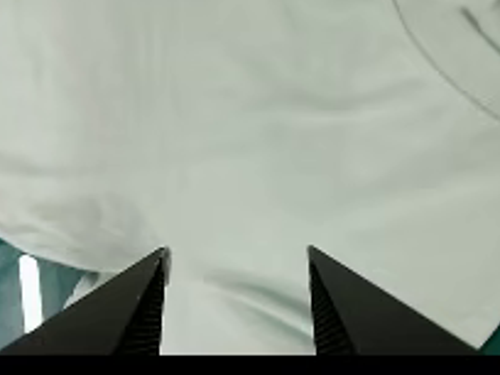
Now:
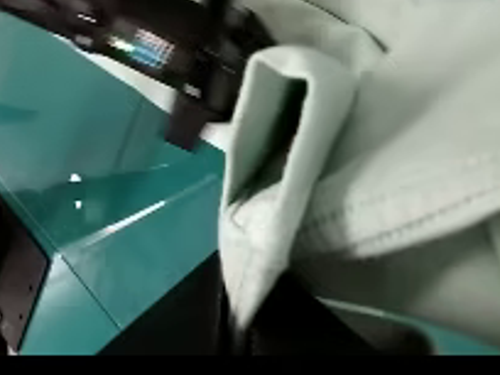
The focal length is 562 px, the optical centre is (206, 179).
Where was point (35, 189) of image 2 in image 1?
out of view
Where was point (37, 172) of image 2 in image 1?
out of view
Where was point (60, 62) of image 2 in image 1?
out of view
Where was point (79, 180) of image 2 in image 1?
out of view
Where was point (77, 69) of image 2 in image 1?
out of view
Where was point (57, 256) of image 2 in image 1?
out of view
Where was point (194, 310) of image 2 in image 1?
on the gripper
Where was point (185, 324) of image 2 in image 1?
on the gripper
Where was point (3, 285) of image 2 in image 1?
out of view
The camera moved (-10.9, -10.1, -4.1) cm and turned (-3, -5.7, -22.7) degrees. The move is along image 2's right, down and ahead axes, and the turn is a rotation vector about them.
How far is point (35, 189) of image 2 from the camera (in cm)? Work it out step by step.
In image 1: out of view, so can't triangulate
Depth by eye ≈ 71.5 cm
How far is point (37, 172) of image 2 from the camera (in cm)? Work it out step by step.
In image 1: out of view, so can't triangulate
Depth by eye ≈ 70.4 cm
